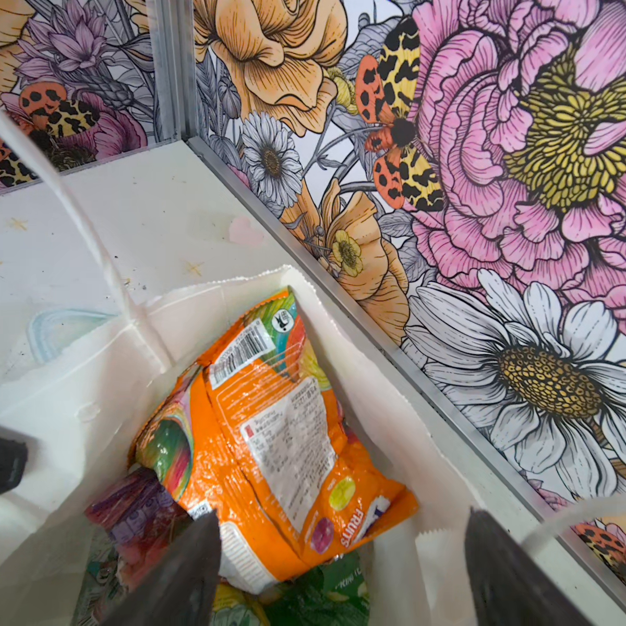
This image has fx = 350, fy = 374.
To hide the part of the white paper bag at <70, 407>, which half of the photo should you cover, the right or left?
left

When the wrist drifts left in the image from above the purple-pink packet at <140, 510>, is it going toward or away from the crinkly shiny orange packet at <264, 433>?
away from

Suppose the purple-pink packet at <140, 510> is dragged straight away from the crinkly shiny orange packet at <264, 433>. Which way does it move in the camera's view, right or left?
left

